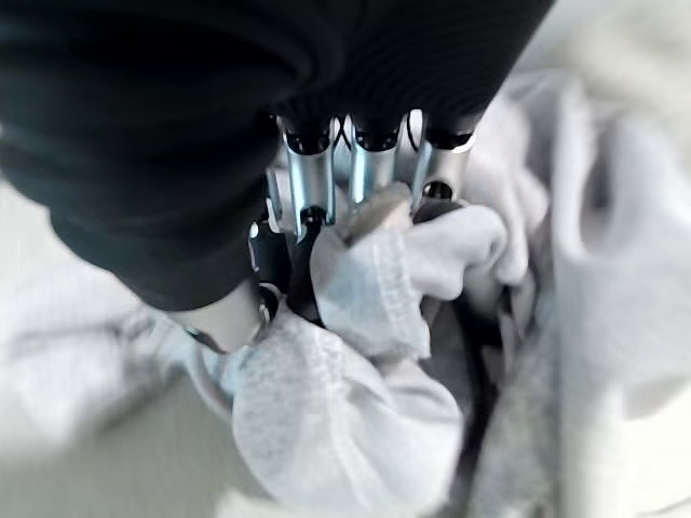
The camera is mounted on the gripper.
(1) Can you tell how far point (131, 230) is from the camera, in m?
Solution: 0.062m
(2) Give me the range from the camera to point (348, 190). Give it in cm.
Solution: 16.7cm
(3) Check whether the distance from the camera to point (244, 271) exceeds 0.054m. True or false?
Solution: true
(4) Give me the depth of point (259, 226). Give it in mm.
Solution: 139mm
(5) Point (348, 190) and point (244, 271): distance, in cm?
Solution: 9.5cm
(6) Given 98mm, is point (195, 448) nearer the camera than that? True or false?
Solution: false
